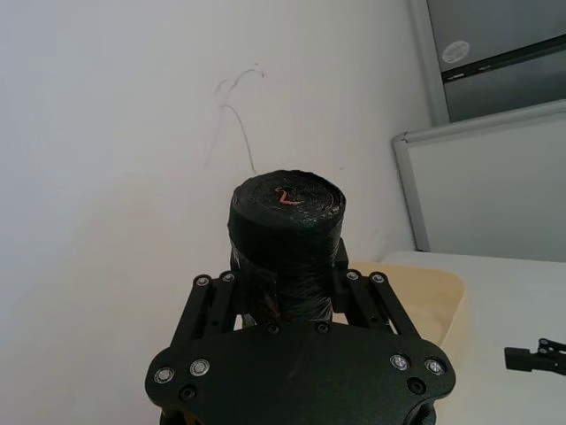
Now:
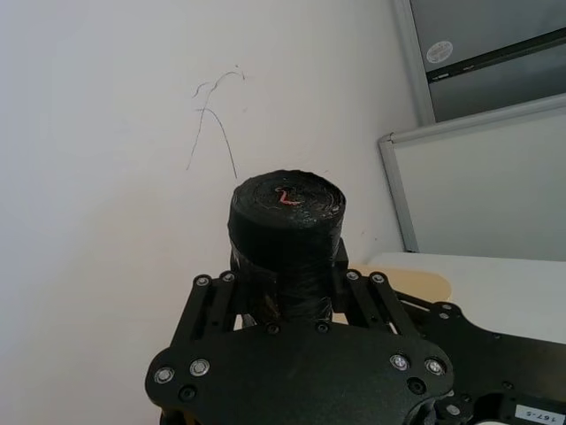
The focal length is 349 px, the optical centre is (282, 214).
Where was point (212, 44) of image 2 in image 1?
[233, 43]
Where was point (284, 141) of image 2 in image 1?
[300, 138]
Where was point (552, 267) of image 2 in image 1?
out of view
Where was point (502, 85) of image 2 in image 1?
[519, 86]
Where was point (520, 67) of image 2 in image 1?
[537, 68]
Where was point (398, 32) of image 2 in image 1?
[414, 31]
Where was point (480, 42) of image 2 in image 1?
[497, 42]
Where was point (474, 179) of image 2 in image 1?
[488, 180]
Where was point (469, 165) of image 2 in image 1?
[483, 166]
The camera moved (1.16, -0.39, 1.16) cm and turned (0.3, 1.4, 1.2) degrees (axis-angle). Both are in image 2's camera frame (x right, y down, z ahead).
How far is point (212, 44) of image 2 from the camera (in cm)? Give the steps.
Same point in image 1: (233, 43)
Lens distortion: small
With the camera's turn undone = (233, 43) rotated by (-0.3, -1.4, -1.2) degrees = (221, 46)
Shift in x = 221 - 212 = 9 px, too small to triangulate
Estimated depth ≈ 53.2 cm
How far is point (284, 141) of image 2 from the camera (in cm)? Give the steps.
Same point in image 1: (300, 138)
Lens distortion: small
With the camera's turn undone = (300, 138) rotated by (-0.3, -1.4, -1.2) degrees = (290, 140)
Shift in x = 290 - 284 = 6 px, too small to triangulate
Estimated depth ≈ 68.4 cm
